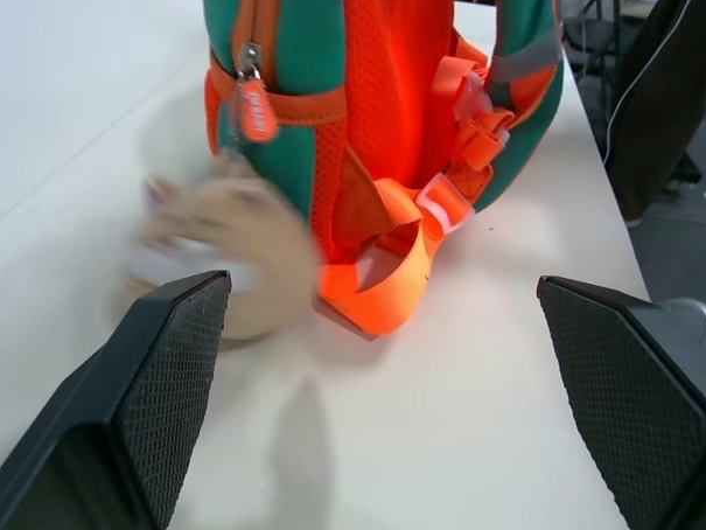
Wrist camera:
- the point at 592,330 distance from viewpoint: 0.08 meters
- straight-line distance the point at 329,500 to the point at 592,330: 0.15 meters
- closest between the point at 676,521 and the point at 406,267: The point at 676,521
